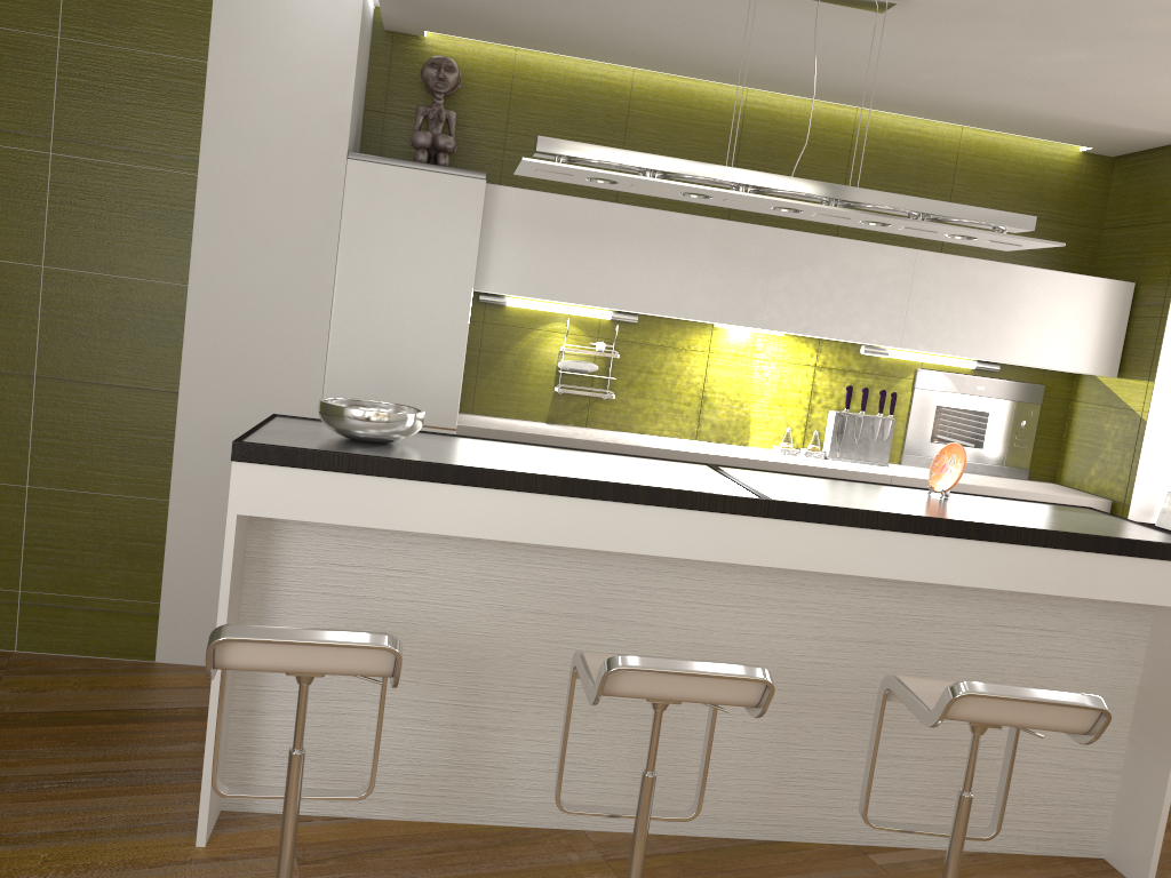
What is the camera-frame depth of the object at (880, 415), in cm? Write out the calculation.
Edge pixels: (882, 390), (878, 441)
Actual size parallel to the image plane ≈ 23.6 cm
Size in pixels = √((882 - 878)² + (441 - 390)²) = 51 px
Focal length ≈ 1010 px
Depth = focal length × actual size / size in pixels = 1010 × 23.6 / 51 = 467.4 cm
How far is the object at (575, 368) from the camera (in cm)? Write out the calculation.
Edge pixels: (557, 364), (598, 369)
Actual size parallel to the image plane ≈ 18.4 cm
Size in pixels = √((598 - 557)² + (369 - 364)²) = 41 px
Depth = focal length × actual size / size in pixels = 1010 × 18.4 / 41 = 453.3 cm
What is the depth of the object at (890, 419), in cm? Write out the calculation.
Edge pixels: (894, 391), (887, 440)
Actual size parallel to the image plane ≈ 22.9 cm
Size in pixels = √((894 - 887)² + (440 - 391)²) = 49 px
Depth = focal length × actual size / size in pixels = 1010 × 22.9 / 49 = 472.0 cm
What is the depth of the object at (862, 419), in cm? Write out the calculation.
Edge pixels: (866, 386), (857, 444)
Actual size parallel to the image plane ≈ 26.7 cm
Size in pixels = √((866 - 857)² + (444 - 386)²) = 59 px
Depth = focal length × actual size / size in pixels = 1010 × 26.7 / 59 = 457.1 cm
